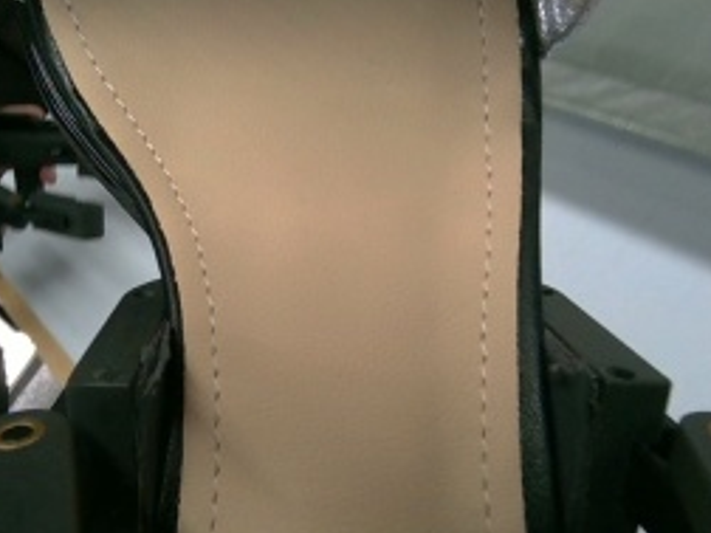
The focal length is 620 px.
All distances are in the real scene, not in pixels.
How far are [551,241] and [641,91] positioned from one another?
0.084 meters

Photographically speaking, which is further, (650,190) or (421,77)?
(650,190)

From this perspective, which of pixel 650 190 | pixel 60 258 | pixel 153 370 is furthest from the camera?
pixel 60 258

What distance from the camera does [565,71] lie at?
33.3 centimetres

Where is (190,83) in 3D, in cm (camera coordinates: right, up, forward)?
(-2.3, 2.5, 8.3)

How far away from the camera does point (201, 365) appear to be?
0.078m

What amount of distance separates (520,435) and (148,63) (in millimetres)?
69

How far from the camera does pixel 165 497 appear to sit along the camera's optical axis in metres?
0.074

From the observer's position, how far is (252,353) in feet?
0.256

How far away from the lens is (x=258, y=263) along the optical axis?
0.080 meters

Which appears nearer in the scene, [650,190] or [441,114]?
[441,114]

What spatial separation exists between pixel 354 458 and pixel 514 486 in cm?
2.0

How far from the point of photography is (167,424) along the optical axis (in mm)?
75

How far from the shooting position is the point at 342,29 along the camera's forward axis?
0.085 meters

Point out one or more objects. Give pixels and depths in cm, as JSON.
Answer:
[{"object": "insole", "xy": [351, 255], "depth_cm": 8.0}]

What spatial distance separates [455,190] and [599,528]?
4.5cm

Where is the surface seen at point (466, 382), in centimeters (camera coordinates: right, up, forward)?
(1.4, -1.5, 7.9)

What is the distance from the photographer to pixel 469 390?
0.079 meters
